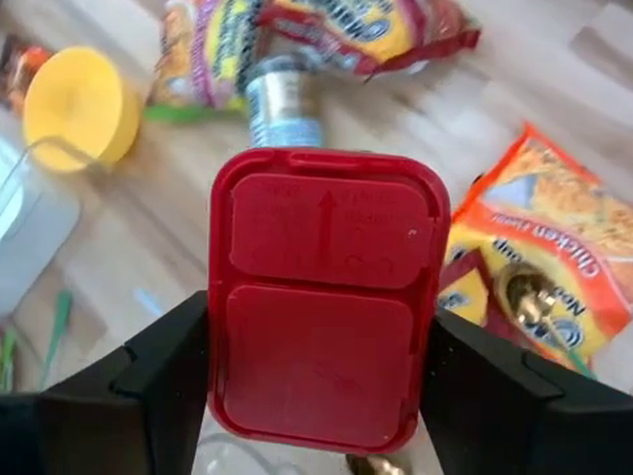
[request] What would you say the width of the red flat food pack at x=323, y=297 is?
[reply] That'd be about 1.8 in.
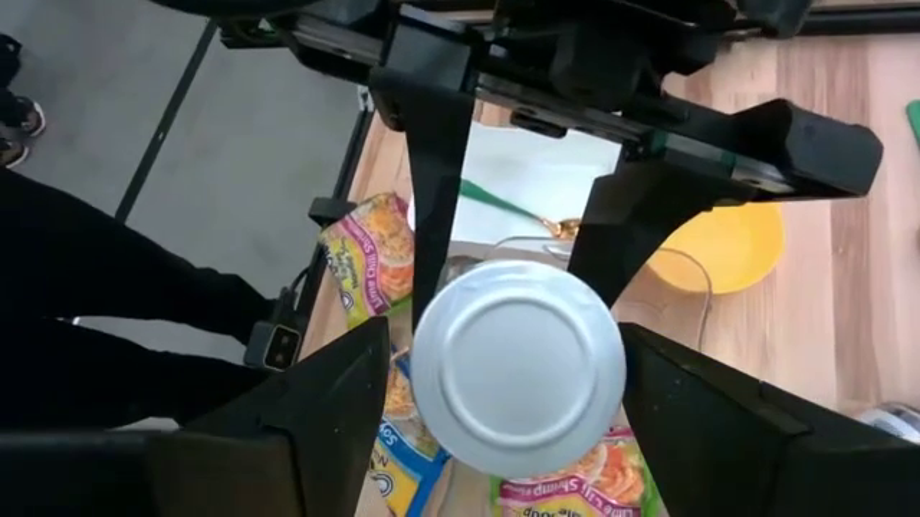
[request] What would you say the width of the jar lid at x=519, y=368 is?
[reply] That'd be about 1.8 in.
